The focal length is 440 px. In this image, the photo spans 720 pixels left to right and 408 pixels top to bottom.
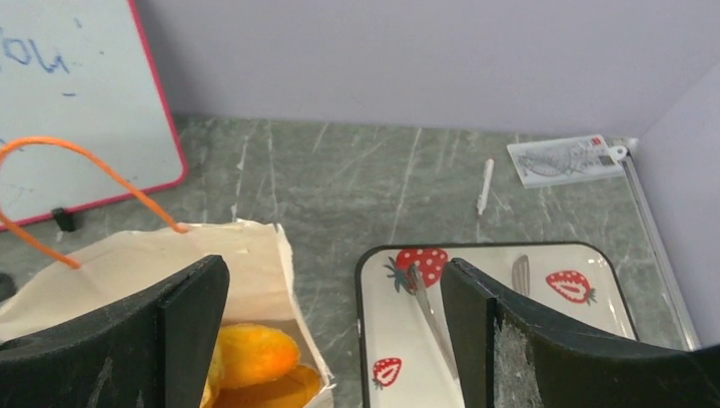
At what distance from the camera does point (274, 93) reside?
65.1cm

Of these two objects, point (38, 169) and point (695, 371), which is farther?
point (38, 169)

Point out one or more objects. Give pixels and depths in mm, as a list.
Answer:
- small card (563, 157): 699 mm
- strawberry tray (550, 277): 591 mm
- white stick (486, 182): 656 mm

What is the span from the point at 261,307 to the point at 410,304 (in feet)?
0.674

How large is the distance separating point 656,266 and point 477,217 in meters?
0.262

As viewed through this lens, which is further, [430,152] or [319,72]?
[430,152]

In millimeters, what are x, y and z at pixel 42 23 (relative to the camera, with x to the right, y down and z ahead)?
(-350, -198, 470)

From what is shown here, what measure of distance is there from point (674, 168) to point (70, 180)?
0.855 m

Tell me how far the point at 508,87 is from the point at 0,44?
63.6 cm

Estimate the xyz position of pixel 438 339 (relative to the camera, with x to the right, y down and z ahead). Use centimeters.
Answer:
(9.7, 16.9, 54.0)

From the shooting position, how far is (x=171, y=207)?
0.598 metres

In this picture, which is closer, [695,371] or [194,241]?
[695,371]

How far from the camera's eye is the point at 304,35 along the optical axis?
0.564 metres

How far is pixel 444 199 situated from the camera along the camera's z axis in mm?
644

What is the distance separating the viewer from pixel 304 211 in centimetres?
61.3

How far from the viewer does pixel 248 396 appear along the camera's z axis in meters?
0.432

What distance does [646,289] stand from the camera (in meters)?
0.601

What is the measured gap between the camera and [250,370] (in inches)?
16.30
